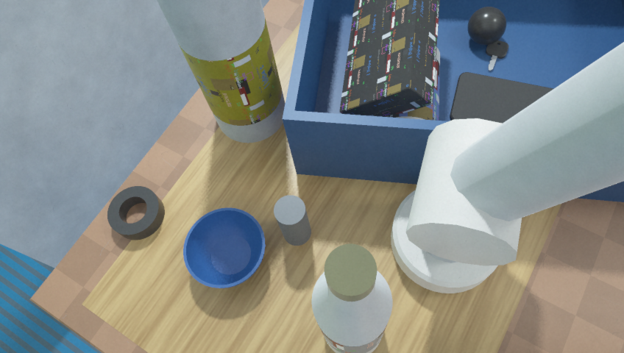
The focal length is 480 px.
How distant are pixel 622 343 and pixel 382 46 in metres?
0.372

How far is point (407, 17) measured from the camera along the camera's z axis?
0.489 m

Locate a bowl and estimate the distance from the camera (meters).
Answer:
[224, 248], 0.521 meters

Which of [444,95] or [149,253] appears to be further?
[444,95]

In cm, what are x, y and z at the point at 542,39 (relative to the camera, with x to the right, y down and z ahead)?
(29.4, -17.5, 60.6)

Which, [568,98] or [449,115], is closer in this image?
[568,98]

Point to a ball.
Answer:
(486, 26)

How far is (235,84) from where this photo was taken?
475mm

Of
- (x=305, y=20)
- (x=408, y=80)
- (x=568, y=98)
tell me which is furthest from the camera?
(x=305, y=20)

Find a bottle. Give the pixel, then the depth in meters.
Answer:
(352, 301), 0.277 meters

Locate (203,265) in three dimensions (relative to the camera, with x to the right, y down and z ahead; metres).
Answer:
(-0.116, 0.095, 0.506)

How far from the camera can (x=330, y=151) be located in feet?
1.625

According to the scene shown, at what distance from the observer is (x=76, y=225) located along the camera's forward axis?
41.36 inches

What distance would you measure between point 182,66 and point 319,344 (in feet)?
2.773

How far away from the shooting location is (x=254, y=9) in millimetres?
420

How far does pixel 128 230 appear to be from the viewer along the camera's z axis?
1.716 feet

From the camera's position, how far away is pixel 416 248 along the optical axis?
18.57 inches

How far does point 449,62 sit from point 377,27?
0.440ft

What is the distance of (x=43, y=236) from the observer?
97.7cm

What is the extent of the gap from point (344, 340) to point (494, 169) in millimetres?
158
